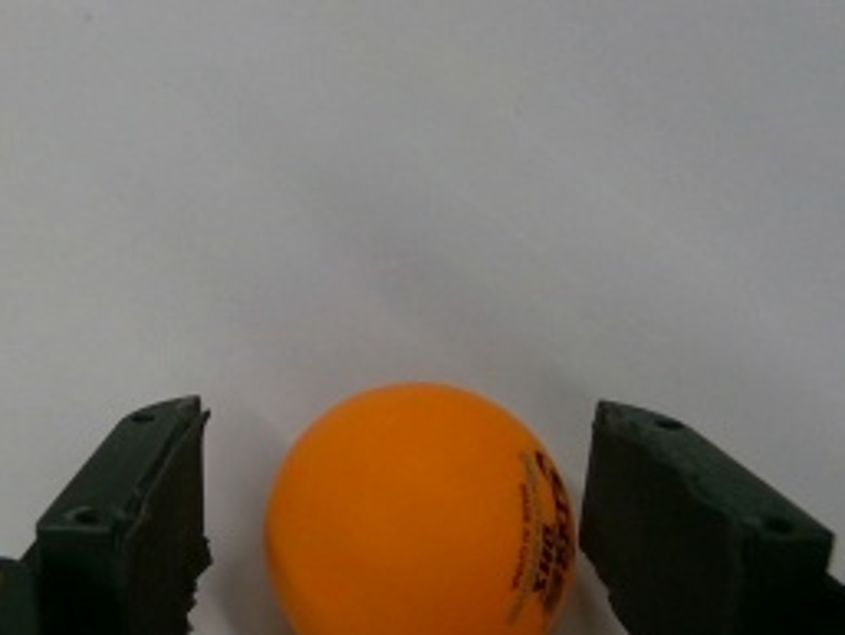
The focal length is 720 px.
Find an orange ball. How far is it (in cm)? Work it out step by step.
Pixel: (419, 537)
Opposite edges: (268, 565), (569, 515)
Apparent span = sqrt((569 - 268)**2 + (565 - 515)**2) = 305 px
Physical span ~ 3.8 cm
Depth = focal length * physical span / apparent span = 720 * 3.8 / 305 = 9.0 cm
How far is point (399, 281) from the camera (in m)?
0.136
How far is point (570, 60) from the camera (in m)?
0.160
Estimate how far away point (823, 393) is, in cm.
12.5
